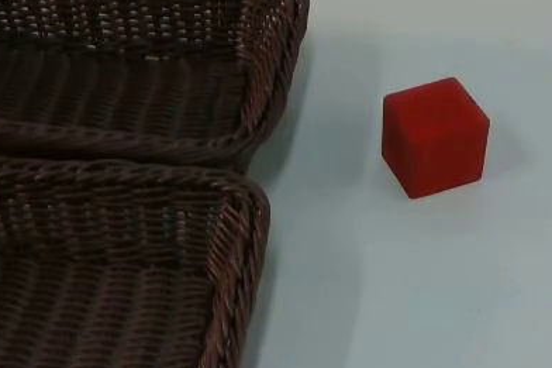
<question>Grasp planning: width of the red cube? Report lengths in metres. Round it. Tell me briefly.</question>
<answer>That'd be about 0.07 m.</answer>
<question>What's the z-distance of the red cube from the camera? Report lengths in metres. Round it. Tell me briefly.</question>
<answer>Roughly 0.51 m.</answer>
